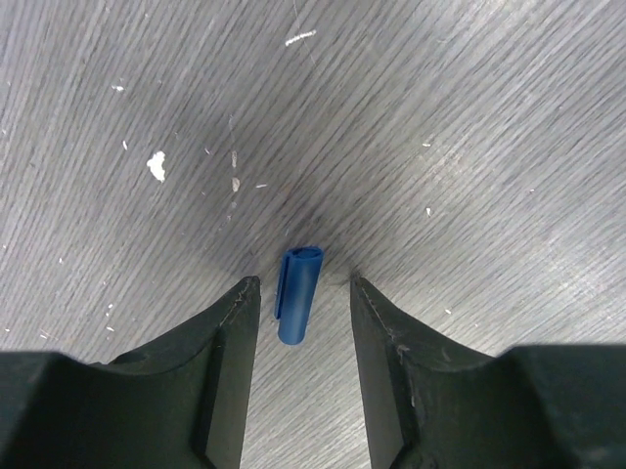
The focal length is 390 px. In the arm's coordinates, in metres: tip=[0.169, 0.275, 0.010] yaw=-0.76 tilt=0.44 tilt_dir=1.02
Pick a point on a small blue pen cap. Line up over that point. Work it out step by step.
Small blue pen cap: at (300, 268)
Where the gripper would land: (302, 284)
Offset right in the image: about 0.000 m
Offset up in the image: about 0.011 m
Image right, in the arm's axes = (cos(yaw), sin(yaw)) = (cos(-0.76), sin(-0.76)) = (0.725, -0.689)
Image up, in the arm's axes = (-sin(yaw), cos(yaw)) = (0.689, 0.725)
Move = offset right * image right + offset up * image up = 0.000 * (0.725, -0.689) + 0.011 * (0.689, 0.725) = (0.008, 0.008) m
Goal = tip + move = (0.169, 0.275) + (0.008, 0.008) = (0.177, 0.283) m
Distance to move = sqrt(0.008^2 + 0.008^2) = 0.011 m
Lined up before the move (within 0.02 m)? 0.011 < 0.02, so yes
